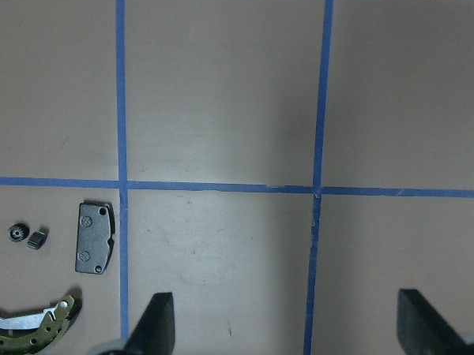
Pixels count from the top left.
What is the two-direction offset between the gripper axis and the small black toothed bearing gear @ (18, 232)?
left: 30.3 centimetres, down: 5.5 centimetres
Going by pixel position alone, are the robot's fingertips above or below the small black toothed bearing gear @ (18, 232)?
below
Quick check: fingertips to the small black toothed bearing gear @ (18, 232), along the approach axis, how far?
27.9 centimetres
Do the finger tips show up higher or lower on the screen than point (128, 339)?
higher
